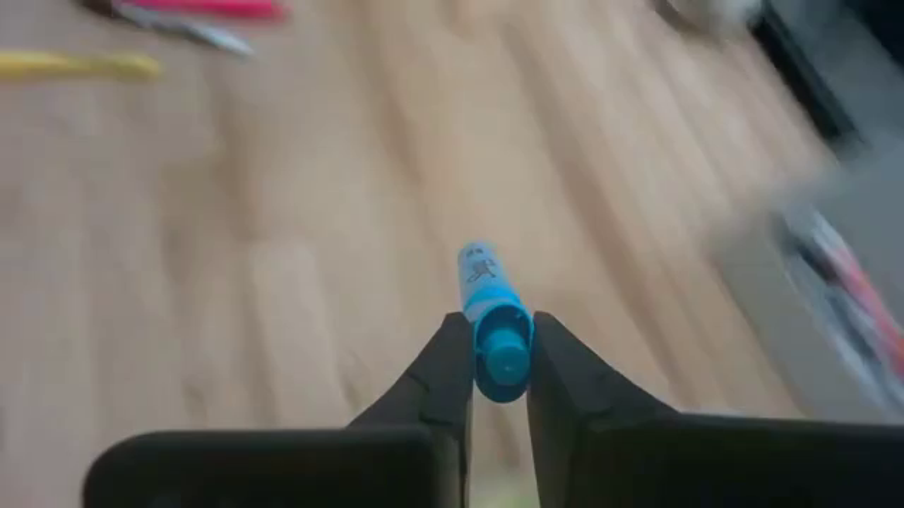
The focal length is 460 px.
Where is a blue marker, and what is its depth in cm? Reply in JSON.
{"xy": [497, 315], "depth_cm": 10.0}
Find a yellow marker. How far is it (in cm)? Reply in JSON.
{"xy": [23, 64], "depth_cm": 33.5}
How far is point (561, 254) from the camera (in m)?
0.345
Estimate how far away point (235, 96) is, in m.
0.352
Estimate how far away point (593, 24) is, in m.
0.439
